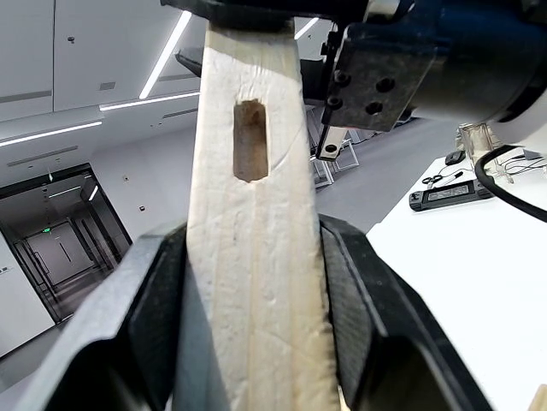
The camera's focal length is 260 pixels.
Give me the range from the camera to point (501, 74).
11.2 cm.

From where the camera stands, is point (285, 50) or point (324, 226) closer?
Point (324, 226).

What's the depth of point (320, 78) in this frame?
12.8 cm.

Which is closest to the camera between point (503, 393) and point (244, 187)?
Point (244, 187).

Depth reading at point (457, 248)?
53.6 cm.

